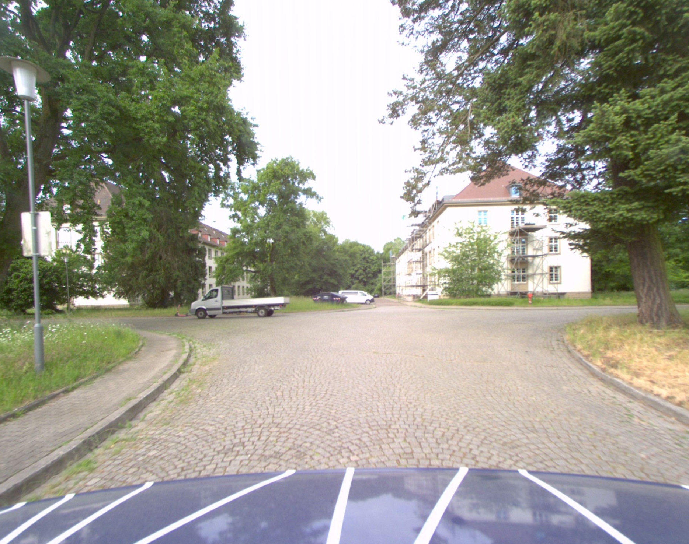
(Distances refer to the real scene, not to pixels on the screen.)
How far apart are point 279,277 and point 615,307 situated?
125 feet

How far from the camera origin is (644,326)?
808 centimetres

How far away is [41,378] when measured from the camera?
5781mm

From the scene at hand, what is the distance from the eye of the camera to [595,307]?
87.4 feet

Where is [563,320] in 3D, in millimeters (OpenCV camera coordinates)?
(11913, 2652, 17854)

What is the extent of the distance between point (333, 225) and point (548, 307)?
5636 centimetres

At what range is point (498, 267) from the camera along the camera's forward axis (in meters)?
32.3

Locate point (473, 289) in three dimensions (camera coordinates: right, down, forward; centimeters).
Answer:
(1317, 183, 3413)

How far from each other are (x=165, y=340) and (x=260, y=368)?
7380 mm

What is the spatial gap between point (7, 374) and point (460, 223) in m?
34.7

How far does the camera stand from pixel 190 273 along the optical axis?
34540 mm

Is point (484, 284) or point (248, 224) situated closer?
point (484, 284)

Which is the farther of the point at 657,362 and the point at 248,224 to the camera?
the point at 248,224

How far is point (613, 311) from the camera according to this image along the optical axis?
21.8 meters

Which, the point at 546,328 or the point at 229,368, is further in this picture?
the point at 546,328

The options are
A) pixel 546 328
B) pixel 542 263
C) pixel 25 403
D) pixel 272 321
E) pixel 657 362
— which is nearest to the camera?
pixel 25 403

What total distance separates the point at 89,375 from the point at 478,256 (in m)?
33.6

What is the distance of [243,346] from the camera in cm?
1117

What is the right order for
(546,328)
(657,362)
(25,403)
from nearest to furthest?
(25,403), (657,362), (546,328)

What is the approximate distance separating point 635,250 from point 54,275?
40.9 metres

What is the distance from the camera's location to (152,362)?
8.69 m

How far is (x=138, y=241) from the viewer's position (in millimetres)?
13874

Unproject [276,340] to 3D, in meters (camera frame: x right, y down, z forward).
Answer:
(-2.43, 2.48, 11.88)
